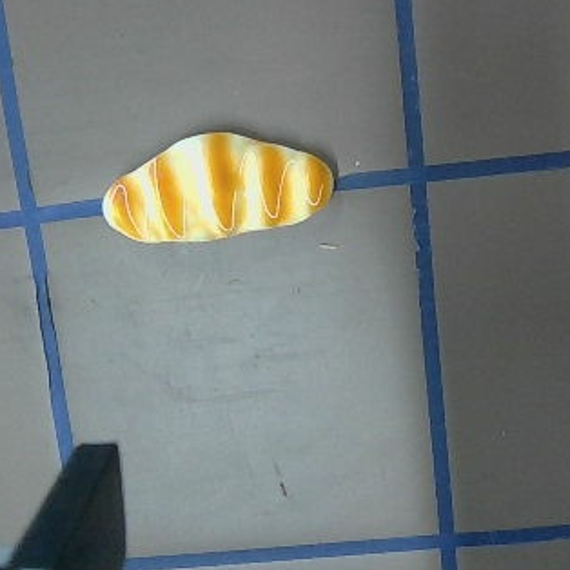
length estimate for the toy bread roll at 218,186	13.1 centimeters
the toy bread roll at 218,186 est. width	6.1 centimeters
